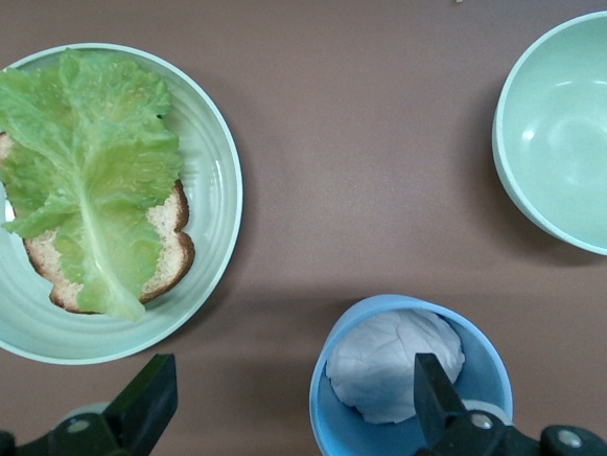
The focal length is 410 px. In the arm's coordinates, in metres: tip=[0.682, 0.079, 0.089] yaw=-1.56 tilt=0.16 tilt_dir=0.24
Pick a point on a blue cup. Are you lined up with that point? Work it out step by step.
Blue cup: pixel (343, 434)
Going straight down, the gripper lands at: (312, 316)
Gap right in the image ≈ 0.019 m
Gap up in the image ≈ -0.040 m
Image right, in the arm's axes = (cos(yaw), sin(yaw)) = (cos(-1.56), sin(-1.56)) = (0.011, -1.000)
Image up, in the arm's axes = (-sin(yaw), cos(yaw)) = (1.000, 0.011)
Move = gap right · image right + gap up · image up = 0.019 · (0.011, -1.000) + (-0.040) · (1.000, 0.011) = (-0.040, -0.019) m
Target = tip + move = (0.682, 0.079) + (-0.040, -0.019) = (0.642, 0.060) m
Length of the move = √((-0.040)² + (-0.019)²) = 0.044 m
Lined up (within 0.02 m)? 0.044 ≥ 0.02, so no
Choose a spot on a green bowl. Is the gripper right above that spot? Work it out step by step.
Green bowl: pixel (573, 127)
Going straight down, the gripper lands at: (312, 316)
Gap right in the image ≈ 0.169 m
Gap up in the image ≈ 0.119 m
Image right, in the arm's axes = (cos(yaw), sin(yaw)) = (cos(-1.56), sin(-1.56)) = (0.011, -1.000)
Image up, in the arm's axes = (-sin(yaw), cos(yaw)) = (1.000, 0.011)
Move = gap right · image right + gap up · image up = 0.169 · (0.011, -1.000) + 0.119 · (1.000, 0.011) = (0.121, -0.168) m
Target = tip + move = (0.682, 0.079) + (0.121, -0.168) = (0.803, -0.089) m
Length of the move = √(0.121² + (-0.168)²) = 0.207 m
Lined up (within 0.02 m)? 0.207 ≥ 0.02, so no
